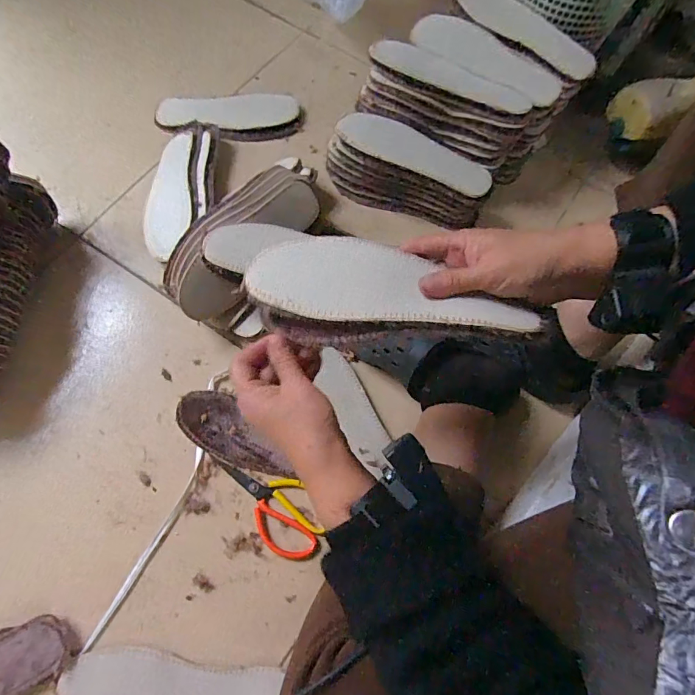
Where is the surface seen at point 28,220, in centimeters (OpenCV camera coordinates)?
(-44.0, -17.3, 56.6)

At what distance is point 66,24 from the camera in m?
0.808

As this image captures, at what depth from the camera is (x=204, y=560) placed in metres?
0.493

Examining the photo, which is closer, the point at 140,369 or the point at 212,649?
the point at 212,649

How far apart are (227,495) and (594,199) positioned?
801 millimetres

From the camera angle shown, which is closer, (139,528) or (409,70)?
(139,528)

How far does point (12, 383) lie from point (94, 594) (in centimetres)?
29.3

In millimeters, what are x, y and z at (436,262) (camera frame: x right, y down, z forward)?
(75, -71, 379)

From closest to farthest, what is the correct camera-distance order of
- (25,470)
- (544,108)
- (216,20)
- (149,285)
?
(25,470)
(149,285)
(544,108)
(216,20)

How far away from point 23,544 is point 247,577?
281 mm

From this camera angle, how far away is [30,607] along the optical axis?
44.7cm

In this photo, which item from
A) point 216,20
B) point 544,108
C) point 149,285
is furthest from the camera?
point 216,20

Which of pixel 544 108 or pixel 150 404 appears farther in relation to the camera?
pixel 544 108

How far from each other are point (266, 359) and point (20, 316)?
16.62 inches

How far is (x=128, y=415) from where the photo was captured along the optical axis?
0.559 m

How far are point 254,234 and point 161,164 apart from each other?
0.269 metres

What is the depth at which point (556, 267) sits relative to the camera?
33.7 cm

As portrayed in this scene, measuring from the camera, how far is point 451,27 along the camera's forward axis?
2.331 feet

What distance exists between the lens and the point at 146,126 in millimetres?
767

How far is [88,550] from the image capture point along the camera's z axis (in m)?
0.480

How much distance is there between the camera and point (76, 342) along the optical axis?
0.588 m

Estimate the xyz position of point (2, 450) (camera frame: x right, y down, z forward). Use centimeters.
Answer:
(-46.1, 13.9, 52.1)
